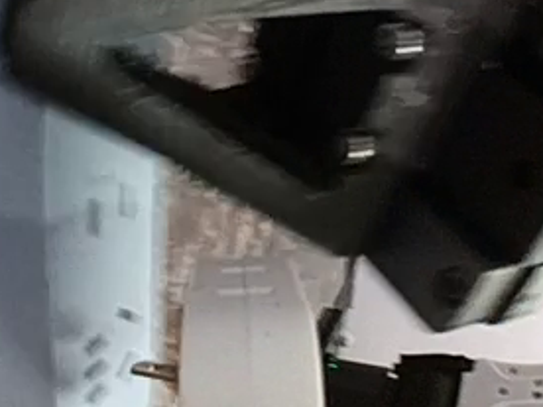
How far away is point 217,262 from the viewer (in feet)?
0.34

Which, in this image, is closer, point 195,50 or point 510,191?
point 510,191

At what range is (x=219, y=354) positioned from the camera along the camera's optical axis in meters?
0.08

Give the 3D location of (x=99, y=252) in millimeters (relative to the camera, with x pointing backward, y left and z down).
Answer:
(-133, 34, 10)

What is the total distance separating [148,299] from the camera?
0.16m

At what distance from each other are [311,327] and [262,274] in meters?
0.02

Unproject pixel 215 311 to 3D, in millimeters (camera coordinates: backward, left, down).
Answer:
(-85, 7, 14)

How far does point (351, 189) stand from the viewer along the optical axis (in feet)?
0.41

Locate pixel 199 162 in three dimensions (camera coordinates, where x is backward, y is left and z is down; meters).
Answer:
(-0.111, 0.012, -0.007)

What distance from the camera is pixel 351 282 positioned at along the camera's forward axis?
2.481 ft

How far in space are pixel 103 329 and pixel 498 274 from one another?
3.18 inches

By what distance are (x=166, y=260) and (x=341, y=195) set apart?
124mm

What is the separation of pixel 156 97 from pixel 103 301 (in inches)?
2.14

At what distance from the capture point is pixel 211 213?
277 millimetres

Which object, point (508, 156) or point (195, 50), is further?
point (195, 50)

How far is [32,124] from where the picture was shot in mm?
109

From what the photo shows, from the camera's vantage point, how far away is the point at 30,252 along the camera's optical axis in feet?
0.39

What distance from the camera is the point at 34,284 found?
119 millimetres

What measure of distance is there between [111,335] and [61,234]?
0.111 feet
